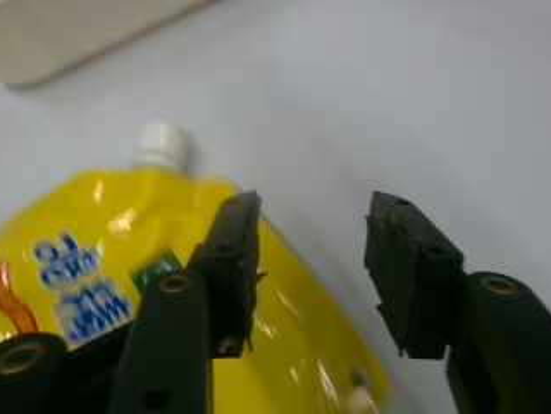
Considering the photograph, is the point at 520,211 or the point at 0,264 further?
the point at 520,211

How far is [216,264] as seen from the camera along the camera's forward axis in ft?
0.240

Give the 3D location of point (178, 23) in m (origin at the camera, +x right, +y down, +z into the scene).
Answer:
(-0.055, -0.104, 0.212)

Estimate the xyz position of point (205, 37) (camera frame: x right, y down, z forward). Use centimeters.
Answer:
(-3.9, -9.5, 20.9)

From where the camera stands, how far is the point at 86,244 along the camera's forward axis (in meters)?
0.144

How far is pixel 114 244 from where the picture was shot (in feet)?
0.471

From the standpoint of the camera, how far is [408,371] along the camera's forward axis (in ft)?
0.447

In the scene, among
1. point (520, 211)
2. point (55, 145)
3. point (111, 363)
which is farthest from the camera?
point (55, 145)

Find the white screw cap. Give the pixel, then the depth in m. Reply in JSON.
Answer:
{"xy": [162, 145], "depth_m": 0.168}

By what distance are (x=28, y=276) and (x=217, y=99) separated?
0.376ft

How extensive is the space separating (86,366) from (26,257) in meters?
0.101

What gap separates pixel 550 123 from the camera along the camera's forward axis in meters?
0.179

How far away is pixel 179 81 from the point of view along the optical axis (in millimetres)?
196

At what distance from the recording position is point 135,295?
0.447 ft

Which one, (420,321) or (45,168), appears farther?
(45,168)

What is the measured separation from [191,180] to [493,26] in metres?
0.187

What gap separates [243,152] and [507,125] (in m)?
0.128

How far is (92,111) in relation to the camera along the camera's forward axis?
19.0cm
